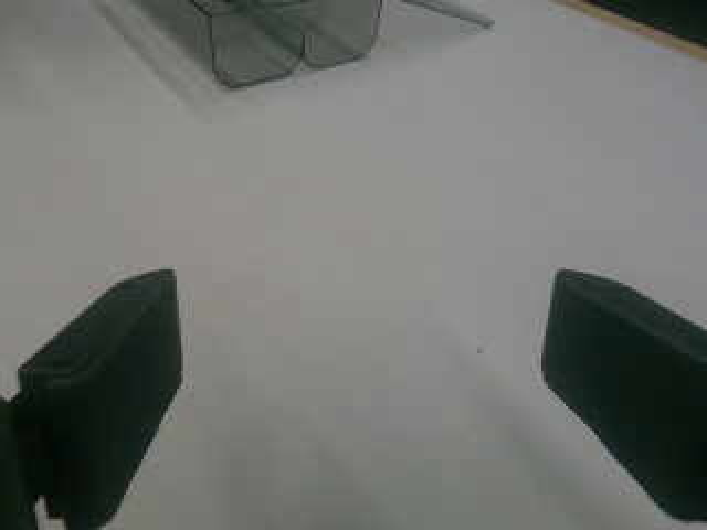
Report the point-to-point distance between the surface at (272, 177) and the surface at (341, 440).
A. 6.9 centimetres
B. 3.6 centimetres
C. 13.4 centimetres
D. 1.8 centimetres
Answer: C
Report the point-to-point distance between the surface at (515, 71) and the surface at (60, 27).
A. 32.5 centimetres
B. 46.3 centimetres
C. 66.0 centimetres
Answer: A
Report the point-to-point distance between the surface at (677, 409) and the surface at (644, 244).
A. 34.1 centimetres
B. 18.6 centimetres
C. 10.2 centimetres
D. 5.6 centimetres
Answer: B
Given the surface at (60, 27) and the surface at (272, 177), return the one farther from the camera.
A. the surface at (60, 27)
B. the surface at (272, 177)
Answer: A
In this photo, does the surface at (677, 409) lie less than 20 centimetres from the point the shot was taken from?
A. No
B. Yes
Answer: B
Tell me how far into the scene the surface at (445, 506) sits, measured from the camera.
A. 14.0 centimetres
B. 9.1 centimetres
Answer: A
